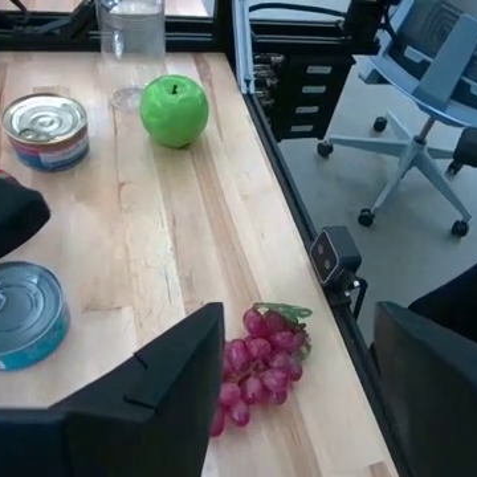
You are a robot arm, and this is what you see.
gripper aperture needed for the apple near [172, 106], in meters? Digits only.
0.077
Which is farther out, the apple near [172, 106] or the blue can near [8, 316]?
apple
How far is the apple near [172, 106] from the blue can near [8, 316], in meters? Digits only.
0.274
